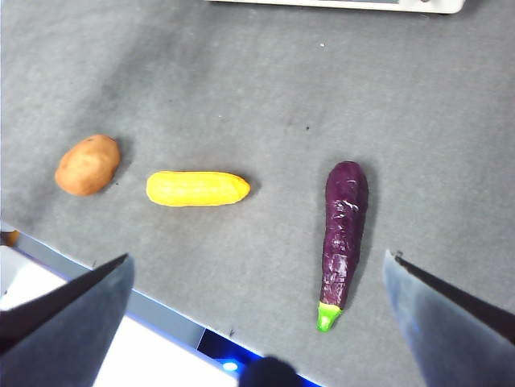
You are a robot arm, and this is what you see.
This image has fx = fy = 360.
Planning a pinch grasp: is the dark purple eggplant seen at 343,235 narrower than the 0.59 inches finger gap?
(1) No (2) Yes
1

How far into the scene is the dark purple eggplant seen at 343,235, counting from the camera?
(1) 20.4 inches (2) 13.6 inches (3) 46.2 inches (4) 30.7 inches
2

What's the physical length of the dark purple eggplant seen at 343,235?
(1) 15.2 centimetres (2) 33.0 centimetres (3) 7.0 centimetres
1

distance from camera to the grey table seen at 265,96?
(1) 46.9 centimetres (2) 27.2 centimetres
1

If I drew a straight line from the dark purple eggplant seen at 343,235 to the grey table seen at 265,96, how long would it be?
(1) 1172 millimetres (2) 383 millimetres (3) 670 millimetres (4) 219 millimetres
4

